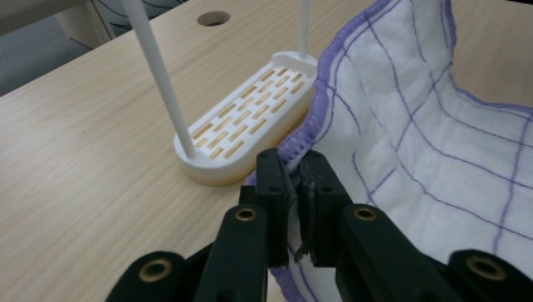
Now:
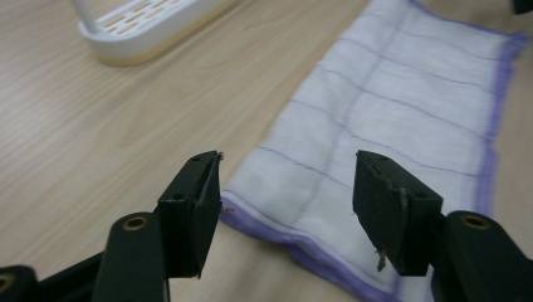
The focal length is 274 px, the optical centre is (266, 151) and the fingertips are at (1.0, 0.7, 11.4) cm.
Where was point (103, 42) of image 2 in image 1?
[204, 168]
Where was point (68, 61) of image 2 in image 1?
[158, 178]
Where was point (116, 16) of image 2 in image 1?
[204, 124]
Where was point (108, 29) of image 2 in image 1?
[199, 142]
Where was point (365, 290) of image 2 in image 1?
out of view
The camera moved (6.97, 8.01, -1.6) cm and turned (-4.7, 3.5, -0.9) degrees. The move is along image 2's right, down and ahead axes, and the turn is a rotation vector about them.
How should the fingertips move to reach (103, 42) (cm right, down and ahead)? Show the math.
In image 1: (204, 168)
Lens distortion: small
Corrected for the turn = (204, 168) rotated by (4.7, -3.5, 0.9) degrees = (186, 144)
Parallax in y = 144 - 42 = 102 px
Pixels from centre = 144 - 151 = -7 px
Depth = (focal length * move down - pixels from centre * move ahead) / parallax = (274 * 8.01 - (-7) * (-1.6)) / 102 = (2194.74 - 11.2) / 102 = 2183.54 / 102 = 21.4 cm
Right of the camera ~ -12.9 cm
Down from the camera ~ -8.6 cm
From the fingertips = (right, down, depth) - fingertips = (-12.9, -8.6, 21.4) - (1.0, 0.7, 11.4) = (-13.9, -9.3, 10.0) cm
Between the fingers? no
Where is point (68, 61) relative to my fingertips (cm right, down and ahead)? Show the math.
In image 1: (158, 178)
Lens distortion: small
Corrected for the turn = (158, 178) rotated by (4.7, -3.5, 0.9) degrees = (138, 154)
Parallax in y = 154 - 61 = 93 px
Pixels from centre = 154 - 151 = 3 px
Depth = (focal length * move down - pixels from centre * move ahead) / parallax = (274 * 8.01 - 3 * (-1.6)) / 93 = (2194.74 - (-4.8)) / 93 = 2199.54 / 93 = 23.7 cm
Right of the camera ~ -17.3 cm
Down from the camera ~ -7.9 cm
From the fingertips = (right, down, depth) - fingertips = (-17.3, -7.9, 23.7) - (1.0, 0.7, 11.4) = (-18.3, -8.6, 12.3) cm
Between the fingers? no
